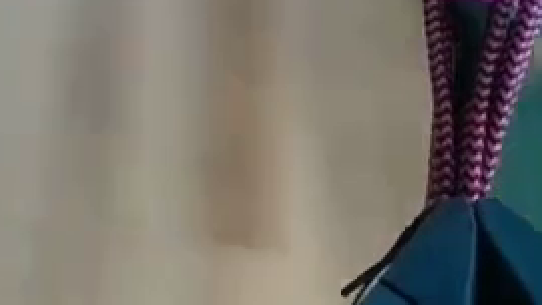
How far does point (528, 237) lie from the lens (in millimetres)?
84

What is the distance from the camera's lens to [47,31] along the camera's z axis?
10.65 inches

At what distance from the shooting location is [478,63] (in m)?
0.112

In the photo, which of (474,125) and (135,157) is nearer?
(474,125)

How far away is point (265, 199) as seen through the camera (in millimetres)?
302

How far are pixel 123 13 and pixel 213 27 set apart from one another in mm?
40

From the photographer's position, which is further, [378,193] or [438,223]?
[378,193]

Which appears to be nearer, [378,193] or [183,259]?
[183,259]

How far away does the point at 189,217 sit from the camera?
28.3 centimetres

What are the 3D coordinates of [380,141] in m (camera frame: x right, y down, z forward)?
(0.058, -0.006, 0.341)

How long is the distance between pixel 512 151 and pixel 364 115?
0.291 feet

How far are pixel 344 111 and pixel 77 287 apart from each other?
0.483 feet

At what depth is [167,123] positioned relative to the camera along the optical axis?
0.287m

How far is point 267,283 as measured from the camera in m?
0.294

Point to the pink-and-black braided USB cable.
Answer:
[478,51]

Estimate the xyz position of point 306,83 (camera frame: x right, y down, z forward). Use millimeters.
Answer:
(19, -34, 325)

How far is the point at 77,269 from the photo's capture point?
259mm

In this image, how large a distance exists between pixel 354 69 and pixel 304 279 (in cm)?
11.2
